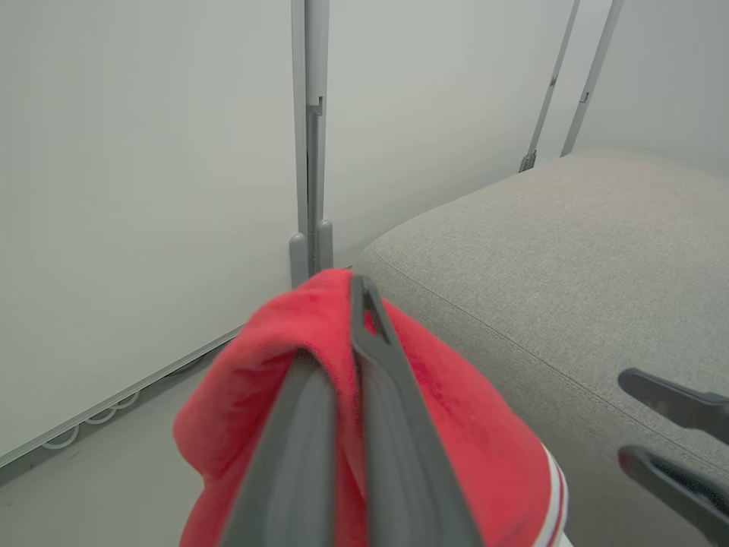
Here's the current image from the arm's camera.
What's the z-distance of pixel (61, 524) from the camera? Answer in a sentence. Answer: The distance between the lens and pixel (61, 524) is 0.522 m.
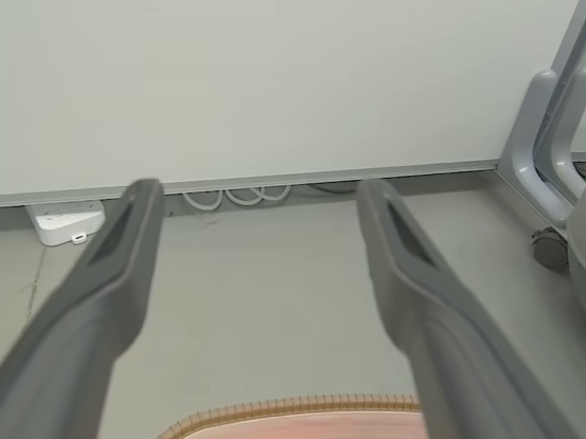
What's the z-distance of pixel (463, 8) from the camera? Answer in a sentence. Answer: The distance between the lens and pixel (463, 8) is 0.654 m.
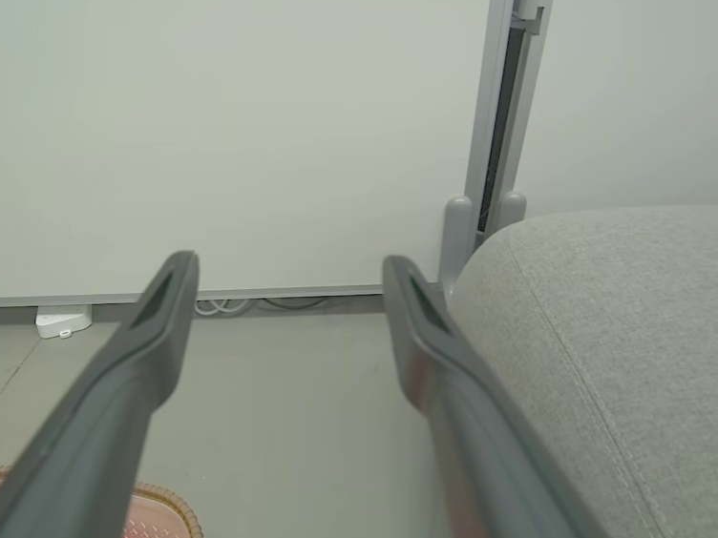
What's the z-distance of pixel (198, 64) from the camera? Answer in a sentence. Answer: The distance between the lens and pixel (198, 64) is 0.575 m.
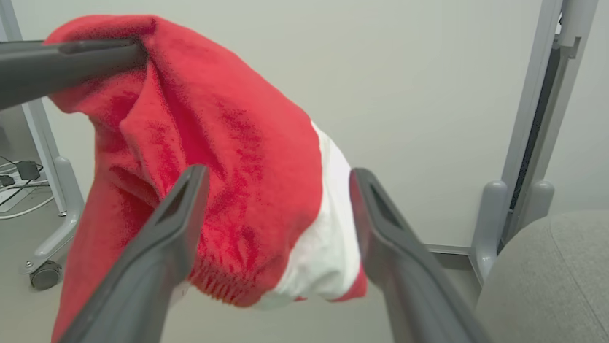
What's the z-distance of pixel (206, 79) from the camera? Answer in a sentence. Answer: The distance between the lens and pixel (206, 79) is 0.122 m.
